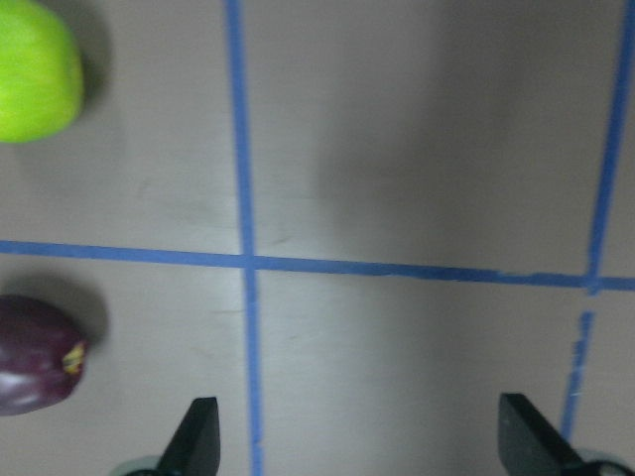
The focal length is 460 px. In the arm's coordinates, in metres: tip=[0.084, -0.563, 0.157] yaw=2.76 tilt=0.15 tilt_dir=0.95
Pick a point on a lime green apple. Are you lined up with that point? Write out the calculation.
Lime green apple: at (41, 63)
Spot straight below the gripper: (347, 261)
Offset right in the image ~ -0.156 m
Offset up in the image ~ 0.127 m
Image right, in the arm's axes = (cos(yaw), sin(yaw)) = (cos(2.76), sin(2.76)) = (-0.928, 0.372)
Image up, in the arm's axes = (-sin(yaw), cos(yaw)) = (-0.372, -0.928)
Move = offset right * image right + offset up * image up = -0.156 * (-0.928, 0.372) + 0.127 * (-0.372, -0.928) = (0.098, -0.176) m
Goal = tip + move = (0.084, -0.563) + (0.098, -0.176) = (0.182, -0.739) m
Length of the move = sqrt(0.098**2 + (-0.176)**2) = 0.201 m
Lined up (within 0.02 m)? 0.201 >= 0.02, so no
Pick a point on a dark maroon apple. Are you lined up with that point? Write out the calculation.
Dark maroon apple: at (43, 344)
Spot straight below the gripper: (347, 261)
Offset right in the image ~ -0.193 m
Offset up in the image ~ -0.037 m
Image right, in the arm's axes = (cos(yaw), sin(yaw)) = (cos(2.76), sin(2.76)) = (-0.928, 0.372)
Image up, in the arm's axes = (-sin(yaw), cos(yaw)) = (-0.372, -0.928)
Move = offset right * image right + offset up * image up = -0.193 * (-0.928, 0.372) + (-0.037) * (-0.372, -0.928) = (0.193, -0.037) m
Goal = tip + move = (0.084, -0.563) + (0.193, -0.037) = (0.277, -0.600) m
Length of the move = sqrt(0.193**2 + (-0.037)**2) = 0.197 m
Lined up (within 0.02 m)? 0.197 >= 0.02, so no
